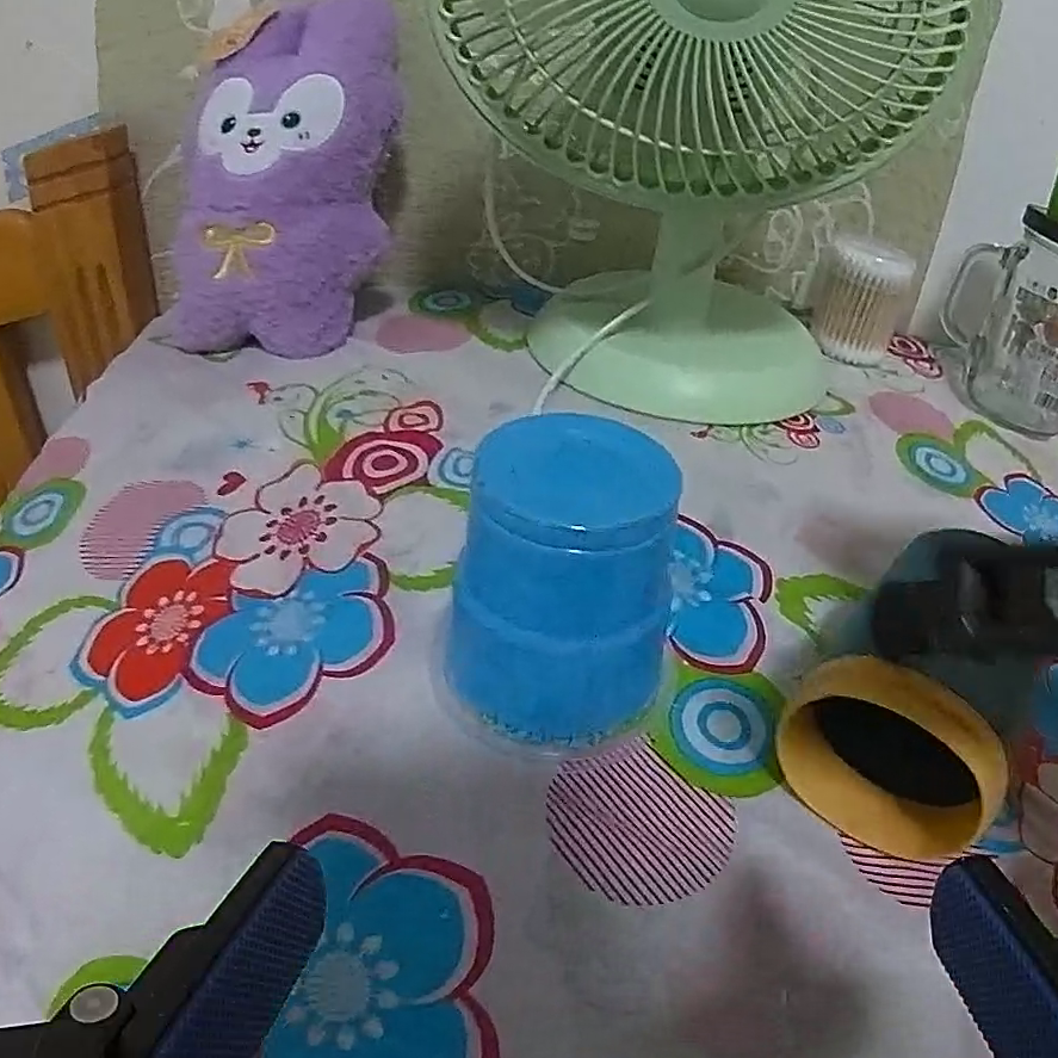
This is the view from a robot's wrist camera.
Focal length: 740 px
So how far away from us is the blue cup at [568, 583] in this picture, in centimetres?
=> I'd estimate 17.5 cm.
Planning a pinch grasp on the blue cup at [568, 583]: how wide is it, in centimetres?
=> About 5.7 cm, judging by the image.
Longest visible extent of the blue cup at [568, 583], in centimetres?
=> My estimate is 9.4 cm.
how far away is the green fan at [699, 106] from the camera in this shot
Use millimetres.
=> 218 mm, roughly.
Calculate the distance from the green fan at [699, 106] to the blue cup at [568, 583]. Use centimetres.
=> 19.3 cm or so.
